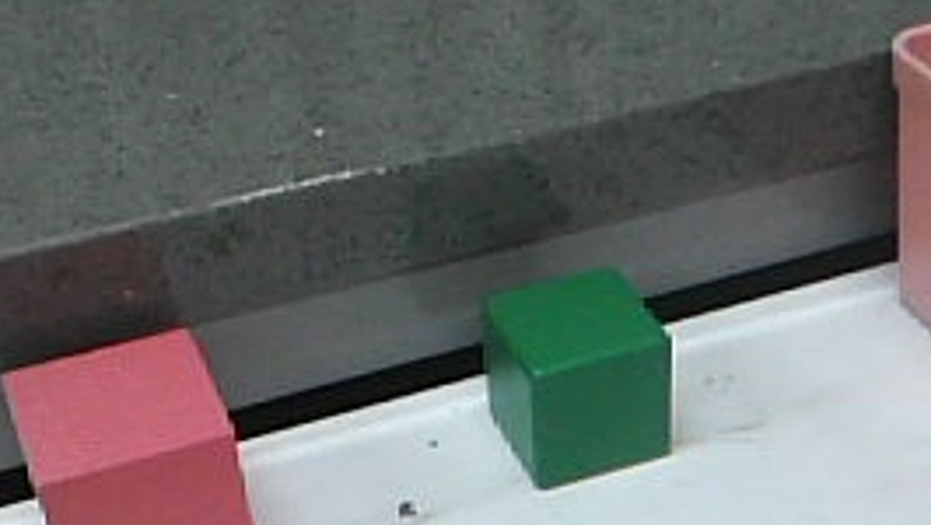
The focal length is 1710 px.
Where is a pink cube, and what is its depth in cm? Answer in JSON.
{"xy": [124, 421], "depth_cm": 50.8}
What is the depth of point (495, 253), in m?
0.586
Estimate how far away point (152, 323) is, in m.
0.555
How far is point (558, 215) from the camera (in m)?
0.586
